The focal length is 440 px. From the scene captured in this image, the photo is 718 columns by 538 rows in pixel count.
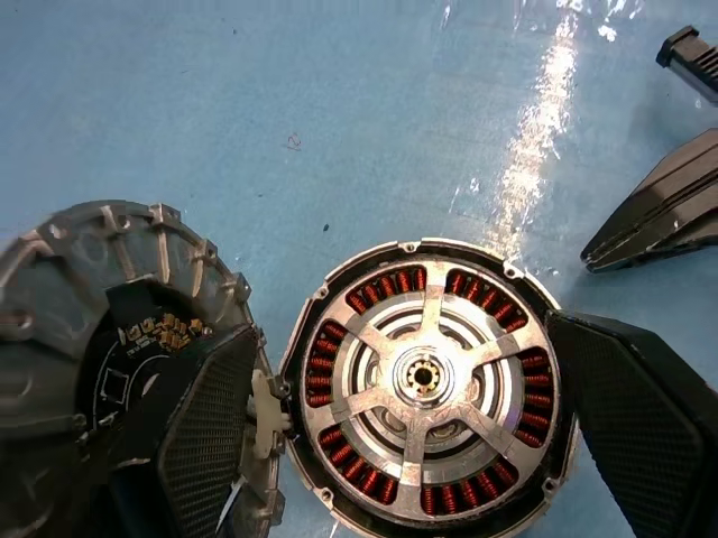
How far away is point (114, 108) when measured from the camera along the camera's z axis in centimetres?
27.3

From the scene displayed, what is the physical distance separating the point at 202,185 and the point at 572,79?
0.658ft

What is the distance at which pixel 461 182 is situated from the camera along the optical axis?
21.6cm

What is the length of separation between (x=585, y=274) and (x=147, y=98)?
26.5cm

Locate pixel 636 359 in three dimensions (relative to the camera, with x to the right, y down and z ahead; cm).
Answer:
(4.6, 1.4, 7.3)

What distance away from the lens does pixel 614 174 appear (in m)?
0.204

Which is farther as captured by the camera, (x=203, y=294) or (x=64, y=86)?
(x=64, y=86)

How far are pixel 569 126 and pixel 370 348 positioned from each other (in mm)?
156

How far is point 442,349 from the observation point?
135 mm

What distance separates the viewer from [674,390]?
6.4cm

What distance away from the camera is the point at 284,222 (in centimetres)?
22.5

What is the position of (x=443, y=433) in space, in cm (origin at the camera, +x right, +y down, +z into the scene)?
(2.5, 4.7, 12.9)

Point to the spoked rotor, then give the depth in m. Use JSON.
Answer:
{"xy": [423, 377], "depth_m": 0.134}

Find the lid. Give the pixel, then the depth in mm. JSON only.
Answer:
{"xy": [101, 290], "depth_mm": 84}

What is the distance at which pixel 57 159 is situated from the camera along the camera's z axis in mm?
270

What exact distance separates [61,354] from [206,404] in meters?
0.027

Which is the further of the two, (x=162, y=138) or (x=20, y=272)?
(x=162, y=138)

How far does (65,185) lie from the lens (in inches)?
10.33

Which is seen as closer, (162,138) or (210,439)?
(210,439)
